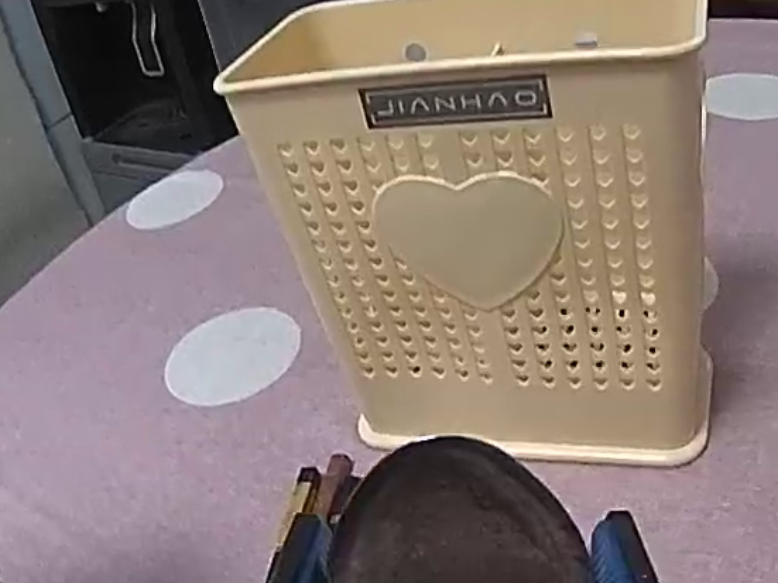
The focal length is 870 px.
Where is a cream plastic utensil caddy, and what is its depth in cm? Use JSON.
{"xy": [479, 167], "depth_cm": 24.0}
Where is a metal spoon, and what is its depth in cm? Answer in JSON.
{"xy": [463, 580], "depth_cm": 11.5}
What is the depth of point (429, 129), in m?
0.236
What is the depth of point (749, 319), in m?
0.352
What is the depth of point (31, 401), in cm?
40.6
